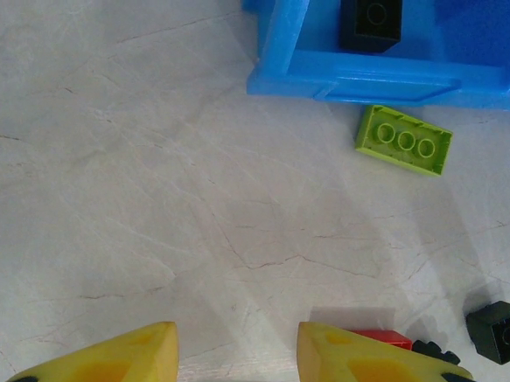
If the gripper moved sideways into the green brick at <392, 135>, which side of the gripper, left or right, would trail behind the contact, as the camera sees it?

left

Imagine wiping the image blank with a sideways stroke beginning at the right border. Does the blue tray at <456, 56> vanish ahead of the centre point?

yes

